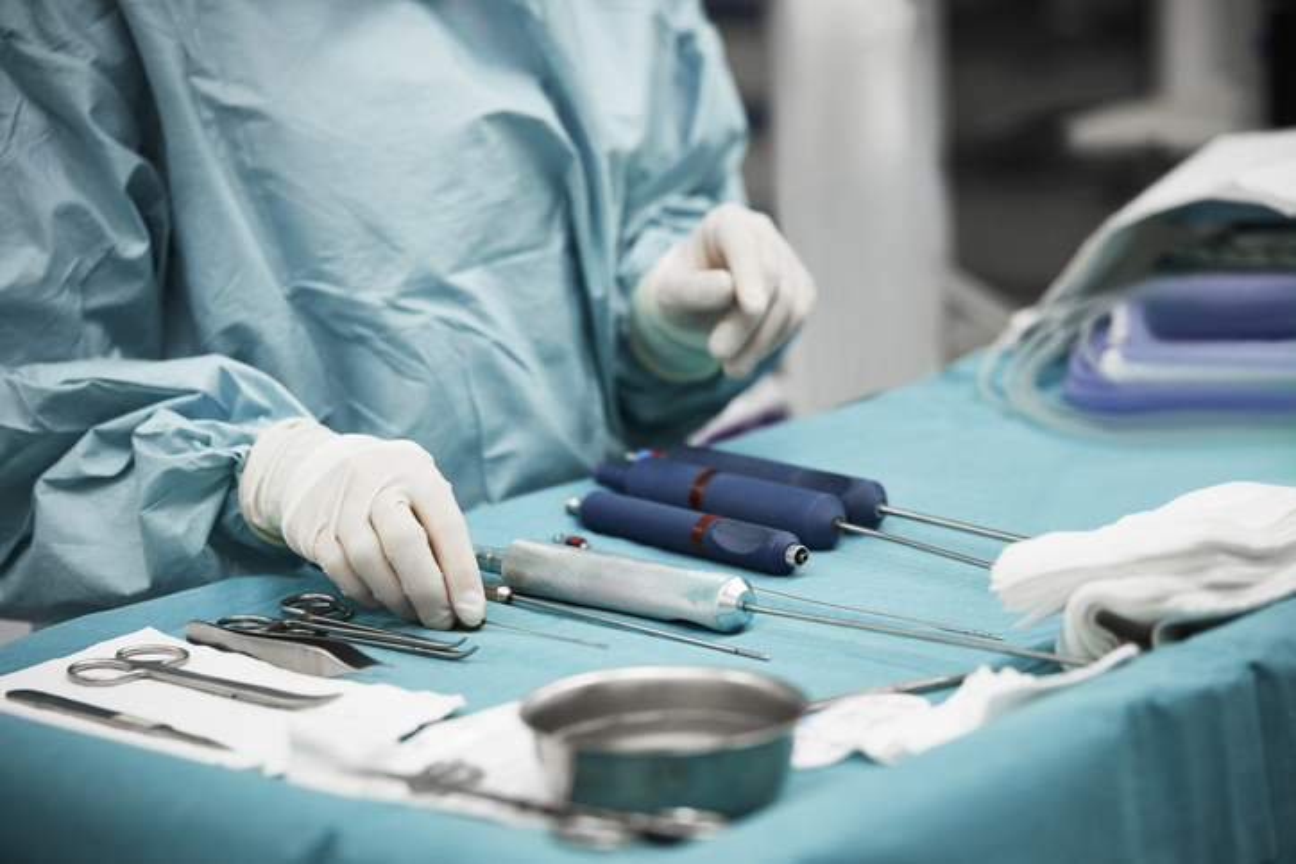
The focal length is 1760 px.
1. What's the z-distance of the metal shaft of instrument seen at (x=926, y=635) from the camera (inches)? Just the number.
36.1
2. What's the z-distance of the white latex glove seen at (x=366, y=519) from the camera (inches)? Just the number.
39.8
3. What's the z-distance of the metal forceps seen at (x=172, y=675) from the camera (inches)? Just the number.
35.5
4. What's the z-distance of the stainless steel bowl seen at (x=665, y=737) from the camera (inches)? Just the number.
30.4
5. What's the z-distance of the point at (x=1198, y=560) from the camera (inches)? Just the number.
33.9
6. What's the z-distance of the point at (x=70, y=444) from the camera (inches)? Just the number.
44.9
